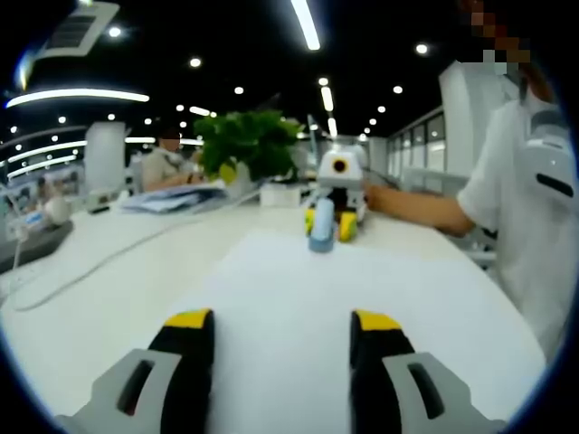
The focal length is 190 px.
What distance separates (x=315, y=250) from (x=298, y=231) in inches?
3.27

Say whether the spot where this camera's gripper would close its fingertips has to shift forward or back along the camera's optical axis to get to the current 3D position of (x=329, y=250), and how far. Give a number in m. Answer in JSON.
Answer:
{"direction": "forward", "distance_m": 0.098}

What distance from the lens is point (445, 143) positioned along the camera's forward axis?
2.65m

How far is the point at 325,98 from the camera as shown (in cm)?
389.1

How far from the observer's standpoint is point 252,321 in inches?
4.58

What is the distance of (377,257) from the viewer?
20.9 cm

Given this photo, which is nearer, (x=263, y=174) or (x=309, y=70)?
(x=263, y=174)

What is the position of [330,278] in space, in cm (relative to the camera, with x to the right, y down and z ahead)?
(3.8, 5.0, 17.1)

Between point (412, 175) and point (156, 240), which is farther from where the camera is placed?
point (412, 175)

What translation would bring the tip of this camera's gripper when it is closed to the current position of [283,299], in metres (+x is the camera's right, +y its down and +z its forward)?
(-0.002, 0.008, 0.016)

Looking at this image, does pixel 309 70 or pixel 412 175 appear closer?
pixel 412 175

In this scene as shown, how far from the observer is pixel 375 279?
16.4cm

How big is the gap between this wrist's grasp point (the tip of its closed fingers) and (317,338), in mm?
35

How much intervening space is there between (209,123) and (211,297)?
1.313 ft

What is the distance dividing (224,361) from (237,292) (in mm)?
68

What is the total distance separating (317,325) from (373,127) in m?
6.59

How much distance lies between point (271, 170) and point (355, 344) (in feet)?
1.44

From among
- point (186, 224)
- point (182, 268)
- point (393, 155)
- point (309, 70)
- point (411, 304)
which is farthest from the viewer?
point (393, 155)

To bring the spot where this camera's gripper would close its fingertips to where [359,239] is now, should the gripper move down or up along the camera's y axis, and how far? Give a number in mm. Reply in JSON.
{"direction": "up", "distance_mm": 28}

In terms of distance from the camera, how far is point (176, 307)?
0.12m

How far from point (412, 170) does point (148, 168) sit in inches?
62.17

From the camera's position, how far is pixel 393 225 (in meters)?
0.34

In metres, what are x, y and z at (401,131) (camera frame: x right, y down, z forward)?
(3.577, -2.955, 4.928)

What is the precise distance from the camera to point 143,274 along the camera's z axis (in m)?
0.15

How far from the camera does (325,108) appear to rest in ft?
14.76

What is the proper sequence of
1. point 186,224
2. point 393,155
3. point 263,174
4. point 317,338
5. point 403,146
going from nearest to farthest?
point 317,338
point 186,224
point 263,174
point 403,146
point 393,155

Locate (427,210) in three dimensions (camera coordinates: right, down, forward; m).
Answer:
(0.275, -0.027, 0.314)
